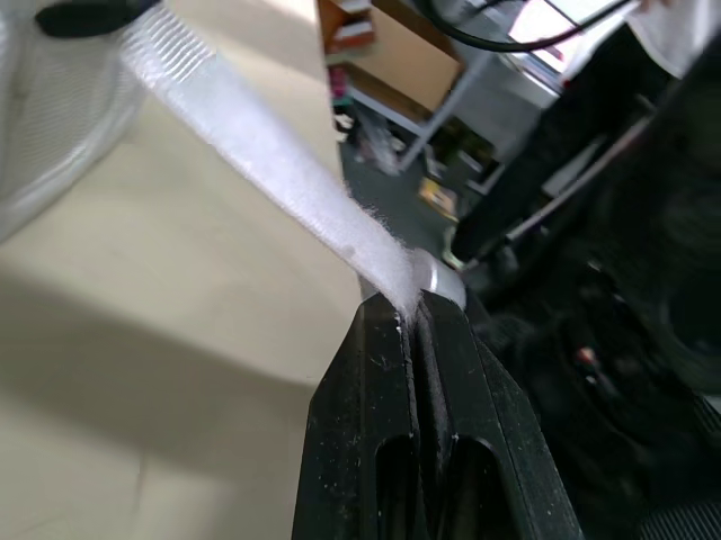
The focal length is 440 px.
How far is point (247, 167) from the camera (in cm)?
7.3
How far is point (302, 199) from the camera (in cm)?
7.7
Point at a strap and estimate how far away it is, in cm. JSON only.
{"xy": [259, 146], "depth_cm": 7.4}
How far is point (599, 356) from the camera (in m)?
0.210
